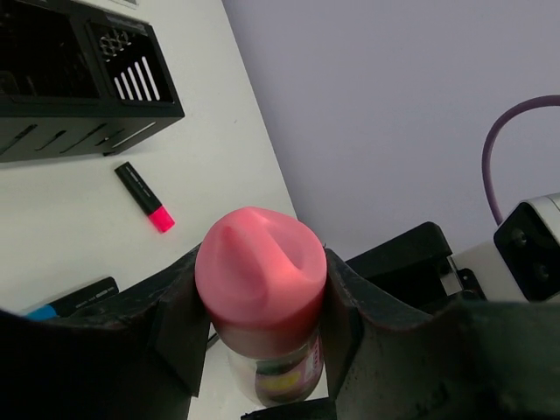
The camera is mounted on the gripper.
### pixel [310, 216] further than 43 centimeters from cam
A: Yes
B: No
A

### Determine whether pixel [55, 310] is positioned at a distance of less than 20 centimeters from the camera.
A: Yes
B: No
B

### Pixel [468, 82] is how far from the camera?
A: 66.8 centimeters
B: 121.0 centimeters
A

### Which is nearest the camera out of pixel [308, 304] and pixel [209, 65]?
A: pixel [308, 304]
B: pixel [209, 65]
A

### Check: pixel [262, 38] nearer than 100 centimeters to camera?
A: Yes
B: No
A

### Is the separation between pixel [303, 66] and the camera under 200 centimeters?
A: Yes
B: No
A

